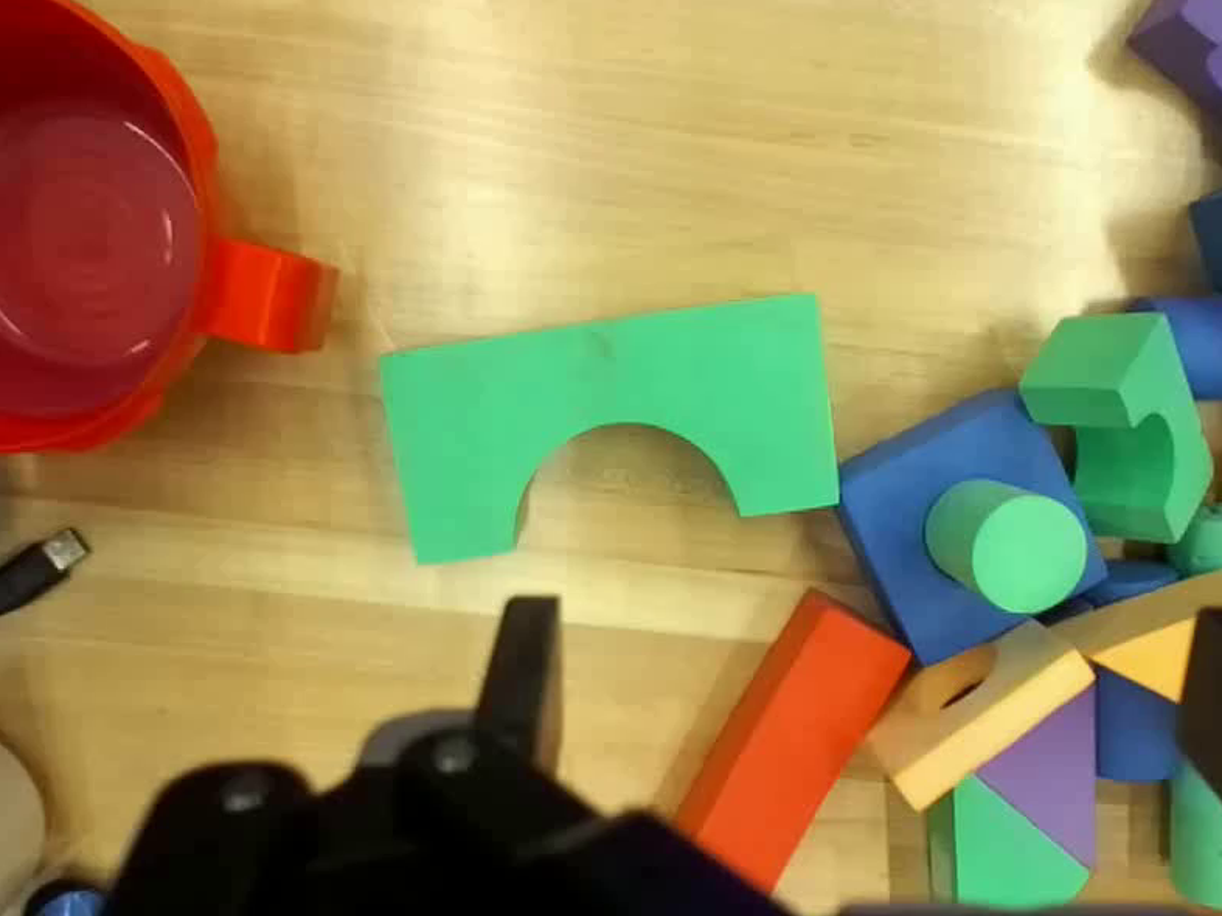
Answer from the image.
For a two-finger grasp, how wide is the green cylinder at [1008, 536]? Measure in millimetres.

36 millimetres

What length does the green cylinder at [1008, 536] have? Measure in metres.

0.056 metres

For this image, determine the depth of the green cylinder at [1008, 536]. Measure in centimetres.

35.8 centimetres

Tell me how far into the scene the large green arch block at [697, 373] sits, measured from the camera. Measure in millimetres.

392 millimetres

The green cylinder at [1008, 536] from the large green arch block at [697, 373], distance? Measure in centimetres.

11.7 centimetres

